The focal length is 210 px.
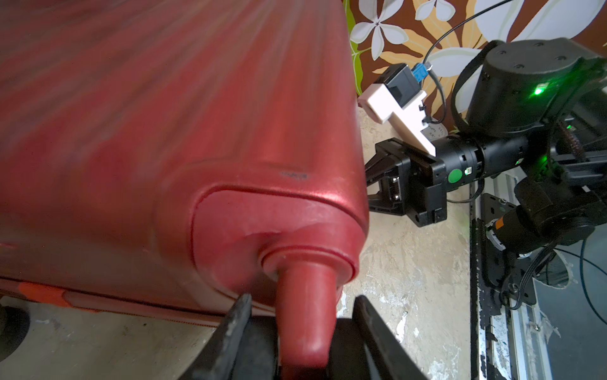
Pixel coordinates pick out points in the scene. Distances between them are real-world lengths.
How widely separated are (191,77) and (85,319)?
1.069ft

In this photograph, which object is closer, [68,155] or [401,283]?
[68,155]

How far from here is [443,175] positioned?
0.657 feet

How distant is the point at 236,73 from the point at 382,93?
146 mm

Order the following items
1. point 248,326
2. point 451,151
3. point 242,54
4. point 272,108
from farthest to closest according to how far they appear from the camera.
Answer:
point 451,151 > point 242,54 > point 272,108 > point 248,326

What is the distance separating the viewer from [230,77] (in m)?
0.105

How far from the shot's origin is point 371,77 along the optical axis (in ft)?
2.026

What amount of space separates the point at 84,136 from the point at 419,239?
1.411 ft

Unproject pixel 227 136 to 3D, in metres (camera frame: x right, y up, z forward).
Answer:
(-0.029, 0.019, 0.082)

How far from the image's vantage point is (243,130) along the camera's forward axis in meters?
0.084

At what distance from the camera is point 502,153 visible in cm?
21.8

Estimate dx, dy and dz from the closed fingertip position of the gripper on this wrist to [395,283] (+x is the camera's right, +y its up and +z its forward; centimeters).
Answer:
(14.3, -8.7, 23.1)

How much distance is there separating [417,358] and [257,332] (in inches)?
11.97

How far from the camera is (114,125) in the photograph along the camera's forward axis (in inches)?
3.34

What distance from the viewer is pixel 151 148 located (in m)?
0.079

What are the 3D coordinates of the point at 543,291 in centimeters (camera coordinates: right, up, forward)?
(39.0, -15.6, 34.1)

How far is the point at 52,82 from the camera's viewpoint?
0.100 meters

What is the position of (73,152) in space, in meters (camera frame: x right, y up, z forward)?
(-0.085, 0.012, 0.078)

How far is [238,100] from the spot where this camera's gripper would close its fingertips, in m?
0.092

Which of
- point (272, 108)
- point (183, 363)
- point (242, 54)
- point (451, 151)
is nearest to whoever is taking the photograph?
point (272, 108)

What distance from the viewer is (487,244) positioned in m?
0.377

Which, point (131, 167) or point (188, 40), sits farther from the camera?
point (188, 40)

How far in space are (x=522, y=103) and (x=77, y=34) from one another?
0.316 metres

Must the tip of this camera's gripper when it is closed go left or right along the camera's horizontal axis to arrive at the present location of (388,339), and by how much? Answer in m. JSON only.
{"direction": "right", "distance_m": 0.024}

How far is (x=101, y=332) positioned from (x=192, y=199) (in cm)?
31.6

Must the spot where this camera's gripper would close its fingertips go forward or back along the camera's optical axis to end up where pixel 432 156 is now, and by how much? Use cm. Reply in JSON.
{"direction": "forward", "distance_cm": 11.4}

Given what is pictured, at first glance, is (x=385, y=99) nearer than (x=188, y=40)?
No
